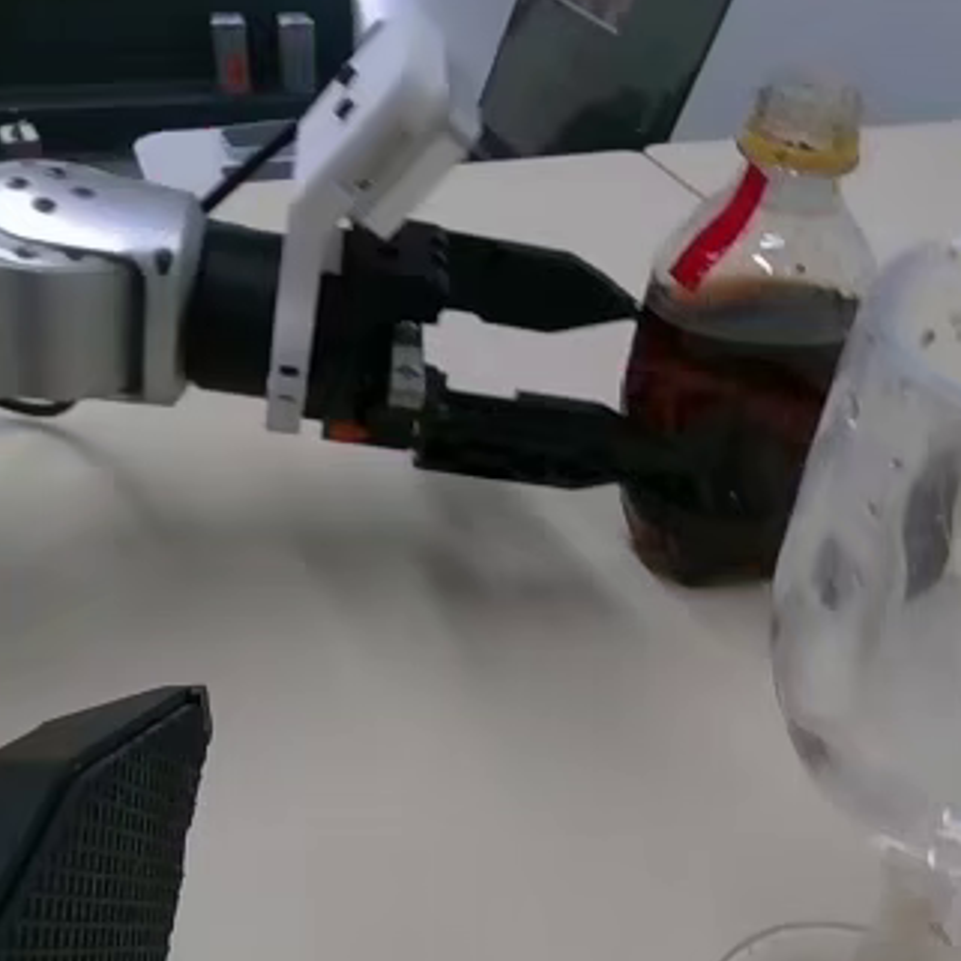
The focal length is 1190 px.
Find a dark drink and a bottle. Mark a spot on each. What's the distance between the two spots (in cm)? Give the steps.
Dark drink: at (731, 363), depth ≈ 32.9 cm
Bottle: at (758, 279), depth ≈ 32.1 cm
Difference in the image plane ≈ 2.2 cm
Depth difference = 32.9 − 32.1 = 0.8 cm
Straight-line distance = √(difference in the image plane² + depth difference²) = √(2.2² + 0.8²) = 2.3 cm
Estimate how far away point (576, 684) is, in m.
0.34
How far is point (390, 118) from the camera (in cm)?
30.4
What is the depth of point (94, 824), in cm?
7.7
